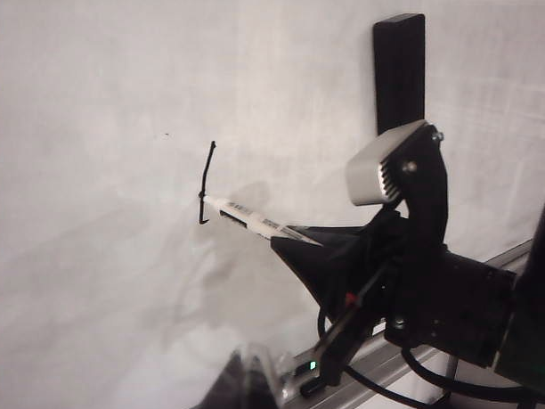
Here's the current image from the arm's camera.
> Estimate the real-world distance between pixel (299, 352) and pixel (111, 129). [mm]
Measured point to point, pixel (299, 352) and pixel (111, 129) are 359 millimeters apart.
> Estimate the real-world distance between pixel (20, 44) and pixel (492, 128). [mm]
Measured point to point, pixel (20, 44) and pixel (492, 128) are 605 millimeters apart.
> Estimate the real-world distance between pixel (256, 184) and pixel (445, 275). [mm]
Measured point to point, pixel (256, 184) and pixel (445, 275) are 199 millimeters apart.
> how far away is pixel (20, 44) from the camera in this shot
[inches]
The distance from the camera to pixel (20, 44) is 9.4 inches.
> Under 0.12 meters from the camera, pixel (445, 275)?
Nope
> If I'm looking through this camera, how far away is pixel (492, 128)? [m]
The camera sees pixel (492, 128) at a depth of 0.608 meters.
